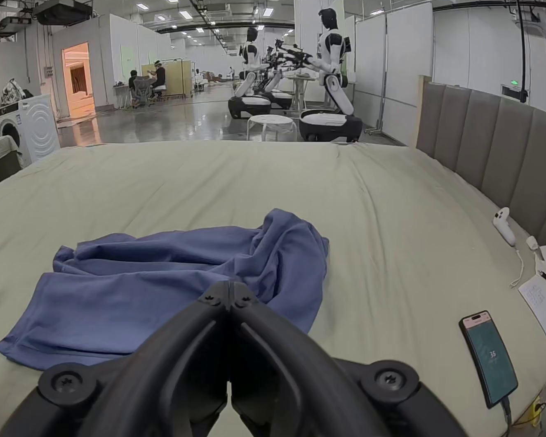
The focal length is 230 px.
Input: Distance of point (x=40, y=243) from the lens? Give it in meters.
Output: approximately 0.32 m
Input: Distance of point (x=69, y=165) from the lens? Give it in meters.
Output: approximately 0.69 m
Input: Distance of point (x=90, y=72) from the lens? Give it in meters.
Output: approximately 4.56 m
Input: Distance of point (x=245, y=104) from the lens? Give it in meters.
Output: approximately 3.47 m
